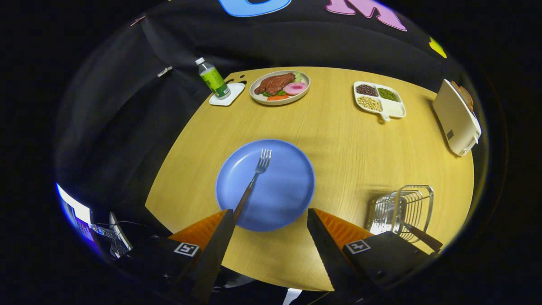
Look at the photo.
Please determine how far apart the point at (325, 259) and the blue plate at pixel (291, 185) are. Around 19.8cm.
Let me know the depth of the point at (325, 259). Estimated at 7.5cm.
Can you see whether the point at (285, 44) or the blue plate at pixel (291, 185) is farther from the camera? The point at (285, 44), I'd say.
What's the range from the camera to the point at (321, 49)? The camera is 44.3cm from the point at (321, 49).
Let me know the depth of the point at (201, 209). Approximately 30.0cm.
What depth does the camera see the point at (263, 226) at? It's roughly 23.4cm from the lens.
